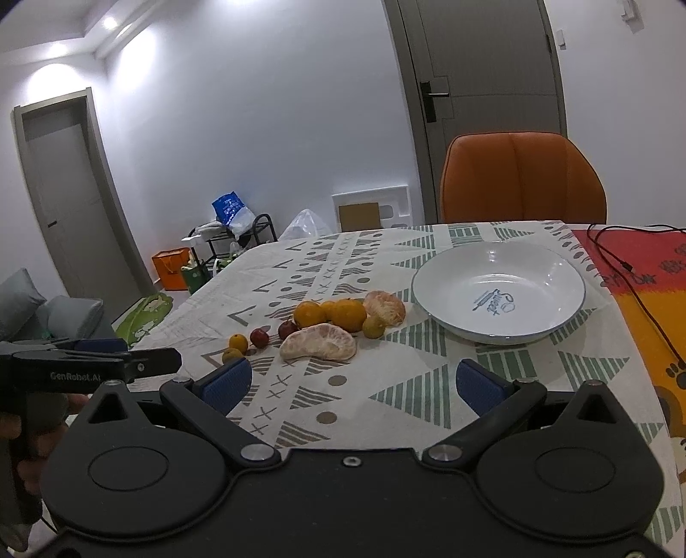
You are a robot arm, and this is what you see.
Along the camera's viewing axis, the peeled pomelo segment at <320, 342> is three hundred fifty millimetres out.
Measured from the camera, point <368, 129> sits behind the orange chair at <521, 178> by nine hundred three millimetres.
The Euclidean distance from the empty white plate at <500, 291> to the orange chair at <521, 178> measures five hundred forty-eight millimetres.
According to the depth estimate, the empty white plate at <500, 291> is three hundred seventy-four millimetres from the camera.
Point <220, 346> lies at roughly three hundred ninety-nine millimetres from the camera.
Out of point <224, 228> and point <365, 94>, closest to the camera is point <365, 94>.
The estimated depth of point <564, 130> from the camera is one thousand three hundred thirty millimetres.
